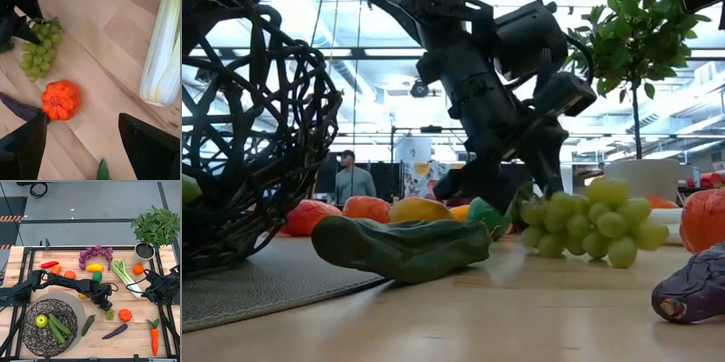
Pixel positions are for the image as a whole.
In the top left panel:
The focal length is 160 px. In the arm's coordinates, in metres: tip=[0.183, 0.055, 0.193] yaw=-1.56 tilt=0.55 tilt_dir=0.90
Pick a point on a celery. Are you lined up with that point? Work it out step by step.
Celery: pixel (171, 50)
Where the gripper would land: (124, 99)
Error right in the picture ≈ 0.069 m
Error up in the picture ≈ 0.074 m
Picture right, in the arm's axes = (cos(yaw), sin(yaw)) = (cos(-1.56), sin(-1.56)) = (0.011, -1.000)
Picture up, in the arm's axes = (-sin(yaw), cos(yaw)) = (1.000, 0.011)
Move = error right × picture right + error up × picture up = 0.069 × (0.011, -1.000) + 0.074 × (1.000, 0.011) = (0.075, -0.068) m
Goal = tip + move = (0.183, 0.055) + (0.075, -0.068) = (0.258, -0.013) m
Distance to move = √(0.075² + (-0.068)²) = 0.101 m
Lined up (within 0.02 m)? 0.101 ≥ 0.02, so no
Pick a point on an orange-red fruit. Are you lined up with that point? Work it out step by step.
Orange-red fruit: pixel (59, 99)
Where the gripper would land: (124, 99)
Error right in the picture ≈ -0.103 m
Error up in the picture ≈ 0.000 m
Picture right, in the arm's axes = (cos(yaw), sin(yaw)) = (cos(-1.56), sin(-1.56)) = (0.011, -1.000)
Picture up, in the arm's axes = (-sin(yaw), cos(yaw)) = (1.000, 0.011)
Move = error right × picture right + error up × picture up = -0.103 × (0.011, -1.000) + 0.000 × (1.000, 0.011) = (-0.001, 0.103) m
Goal = tip + move = (0.183, 0.055) + (-0.001, 0.103) = (0.182, 0.158) m
Distance to move = √((-0.001)² + 0.103²) = 0.103 m
Lined up (within 0.02 m)? 0.103 ≥ 0.02, so no
